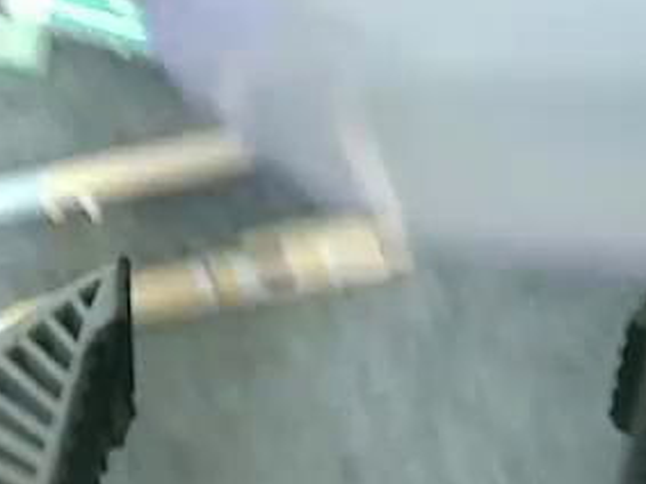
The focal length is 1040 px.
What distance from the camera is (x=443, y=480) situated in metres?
0.30

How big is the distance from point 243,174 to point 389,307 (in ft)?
0.18

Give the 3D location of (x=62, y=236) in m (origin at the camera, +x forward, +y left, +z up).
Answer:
(0.274, 0.069, 0.001)

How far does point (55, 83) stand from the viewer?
0.929 feet

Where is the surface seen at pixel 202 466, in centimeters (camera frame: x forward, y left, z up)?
(27.3, 3.1, -5.7)

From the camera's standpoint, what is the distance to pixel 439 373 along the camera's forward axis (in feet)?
0.99

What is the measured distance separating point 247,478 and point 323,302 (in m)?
0.05

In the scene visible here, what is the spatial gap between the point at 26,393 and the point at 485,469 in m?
0.22

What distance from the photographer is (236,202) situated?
0.947 feet

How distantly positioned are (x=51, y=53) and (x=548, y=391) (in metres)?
0.17

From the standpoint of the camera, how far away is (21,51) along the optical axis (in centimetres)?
27.4

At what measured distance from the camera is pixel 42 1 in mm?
267

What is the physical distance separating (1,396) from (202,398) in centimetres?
17.4

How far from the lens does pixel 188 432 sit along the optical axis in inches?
10.72

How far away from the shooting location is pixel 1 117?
0.910 feet

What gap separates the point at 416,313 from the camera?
0.989ft

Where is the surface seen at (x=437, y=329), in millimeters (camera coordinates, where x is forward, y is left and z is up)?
(303, -31, -24)
